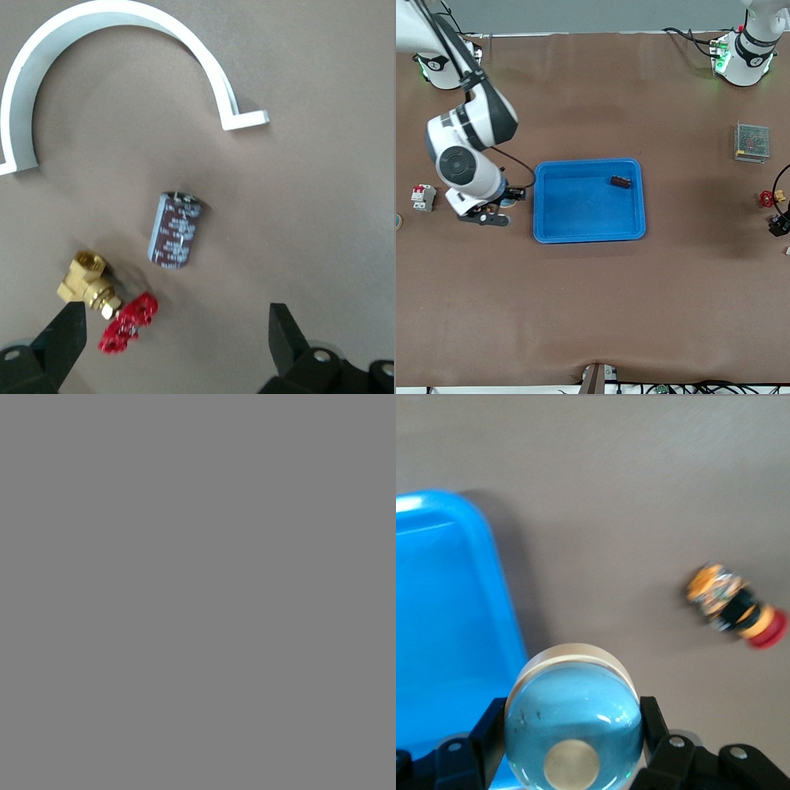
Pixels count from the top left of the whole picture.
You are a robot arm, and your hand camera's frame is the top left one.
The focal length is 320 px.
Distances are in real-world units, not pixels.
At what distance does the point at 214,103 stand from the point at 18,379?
179mm

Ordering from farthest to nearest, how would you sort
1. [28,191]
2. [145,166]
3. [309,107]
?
[28,191]
[145,166]
[309,107]

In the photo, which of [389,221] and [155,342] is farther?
[155,342]

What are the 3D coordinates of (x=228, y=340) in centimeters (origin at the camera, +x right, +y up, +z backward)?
(2.5, -11.3, -24.8)

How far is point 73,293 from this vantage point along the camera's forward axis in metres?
0.24

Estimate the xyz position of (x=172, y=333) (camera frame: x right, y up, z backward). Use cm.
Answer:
(-2.0, -11.0, -25.5)

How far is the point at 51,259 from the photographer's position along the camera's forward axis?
0.856ft

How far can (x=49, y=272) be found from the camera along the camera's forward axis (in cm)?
26.4

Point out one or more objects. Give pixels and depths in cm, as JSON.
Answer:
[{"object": "capacitor", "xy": [176, 230], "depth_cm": 20.7}]

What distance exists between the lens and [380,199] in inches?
8.16

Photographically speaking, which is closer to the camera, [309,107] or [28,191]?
[309,107]

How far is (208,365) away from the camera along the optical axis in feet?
0.84

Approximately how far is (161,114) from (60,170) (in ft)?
0.30

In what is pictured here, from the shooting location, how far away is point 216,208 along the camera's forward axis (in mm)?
228

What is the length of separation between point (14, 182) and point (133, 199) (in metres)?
0.10

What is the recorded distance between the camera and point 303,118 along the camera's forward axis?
0.20 metres

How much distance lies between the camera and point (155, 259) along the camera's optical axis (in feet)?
0.70

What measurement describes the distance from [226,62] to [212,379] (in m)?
0.24
